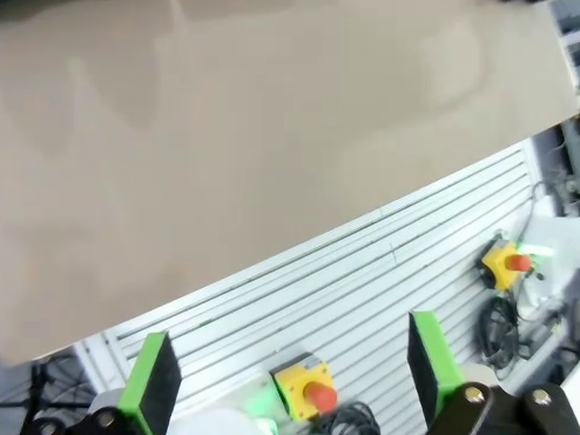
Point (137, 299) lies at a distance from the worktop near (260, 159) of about 204 mm.
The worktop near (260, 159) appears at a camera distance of 480 mm.
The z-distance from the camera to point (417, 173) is 585 mm.
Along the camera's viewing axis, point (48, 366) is 1035 mm out.
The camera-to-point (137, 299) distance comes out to 416 mm.
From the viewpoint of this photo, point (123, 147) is 413 mm away.
